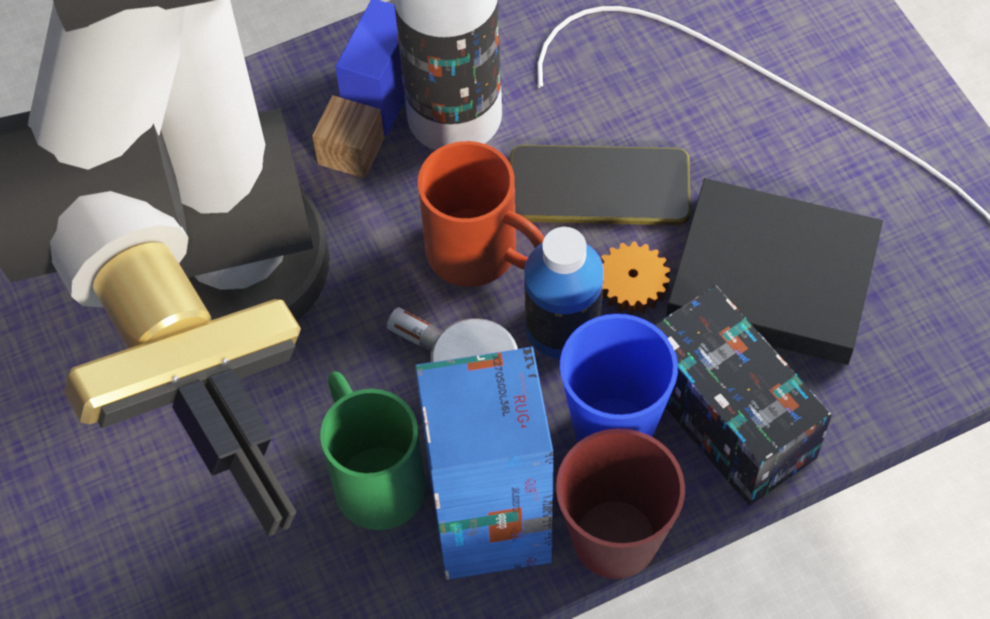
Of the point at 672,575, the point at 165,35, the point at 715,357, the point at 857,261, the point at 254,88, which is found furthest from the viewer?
the point at 672,575

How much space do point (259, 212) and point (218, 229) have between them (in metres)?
0.031

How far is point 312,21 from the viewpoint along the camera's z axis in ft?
8.698

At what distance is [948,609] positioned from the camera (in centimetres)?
218.8

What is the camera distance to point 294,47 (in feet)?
4.751

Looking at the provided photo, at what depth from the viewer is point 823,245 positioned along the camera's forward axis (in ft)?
4.318

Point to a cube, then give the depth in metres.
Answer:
(348,136), 1.356 metres

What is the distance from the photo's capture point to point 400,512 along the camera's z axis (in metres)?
1.227

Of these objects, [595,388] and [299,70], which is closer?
[595,388]

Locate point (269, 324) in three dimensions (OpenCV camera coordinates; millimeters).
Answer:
(-140, 9, 1089)

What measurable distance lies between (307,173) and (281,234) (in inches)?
6.57

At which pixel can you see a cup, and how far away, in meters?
(619, 500), 1.243 meters

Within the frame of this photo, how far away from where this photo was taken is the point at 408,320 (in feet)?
4.273

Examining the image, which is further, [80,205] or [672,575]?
[672,575]

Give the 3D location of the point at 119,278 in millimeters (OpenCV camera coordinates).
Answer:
(-228, -19, 1067)

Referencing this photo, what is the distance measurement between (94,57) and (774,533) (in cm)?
141.3

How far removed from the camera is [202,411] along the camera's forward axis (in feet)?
3.415

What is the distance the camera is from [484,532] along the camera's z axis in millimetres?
1158

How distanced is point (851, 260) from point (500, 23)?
360 millimetres
